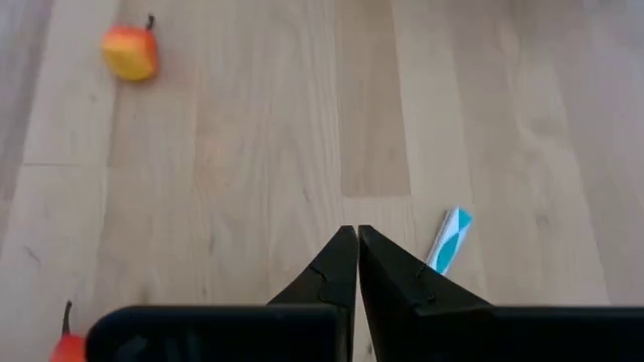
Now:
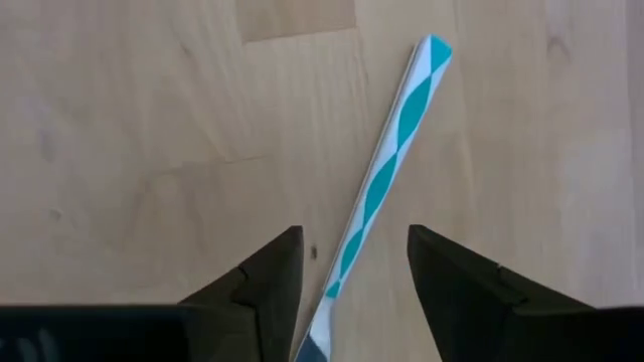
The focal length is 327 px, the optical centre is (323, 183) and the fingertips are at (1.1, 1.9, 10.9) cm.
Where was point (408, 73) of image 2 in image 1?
[443, 227]
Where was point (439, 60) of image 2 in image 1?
[463, 224]
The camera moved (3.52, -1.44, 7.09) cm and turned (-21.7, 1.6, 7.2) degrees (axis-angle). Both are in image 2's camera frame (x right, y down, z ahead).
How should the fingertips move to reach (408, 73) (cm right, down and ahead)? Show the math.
Match in image 1: (443, 227)
Lens distortion: small
Corrected for the turn = (443, 227) rotated by (21.7, -1.6, -7.2) degrees = (433, 86)
Parallax in x = 433 - 408 = 25 px
Pixels from centre = 433 - 323 = 110 px
Depth = (focal length · move right - pixels from centre · move ahead) / parallax = (327 · 3.52 - 110 · 7.09) / 25 = (1151.04 - 779.9) / 25 = 371.14 / 25 = 14.8 cm
Right of the camera = (x - centre x) · depth / focal length = (408 - 323) · 14.8 / 327 = 3.8 cm
Down from the camera = (y - centre y) · depth / focal length = (73 - 183) · 14.8 / 327 = -5.0 cm
Offset = (right, down, depth) - fingertips = (3.8, -5.0, 14.8) - (1.1, 1.9, 10.9) = (2.7, -6.9, 3.9) cm
Is that point where the fingertips would close? no
